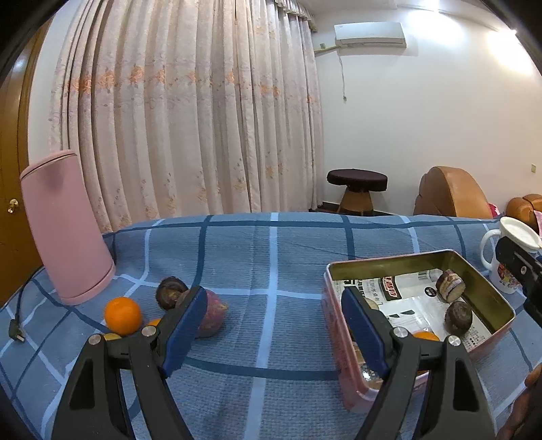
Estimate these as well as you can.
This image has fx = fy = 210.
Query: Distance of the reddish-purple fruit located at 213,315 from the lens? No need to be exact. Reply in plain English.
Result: 18 cm.
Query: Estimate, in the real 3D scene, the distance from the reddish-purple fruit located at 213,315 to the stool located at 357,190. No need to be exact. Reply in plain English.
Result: They're about 196 cm apart.
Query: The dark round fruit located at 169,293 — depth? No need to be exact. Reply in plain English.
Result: Maybe 21 cm.
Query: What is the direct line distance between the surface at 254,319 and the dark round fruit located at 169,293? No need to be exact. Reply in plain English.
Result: I'd say 10 cm.
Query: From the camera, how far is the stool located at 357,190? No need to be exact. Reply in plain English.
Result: The depth is 186 cm.
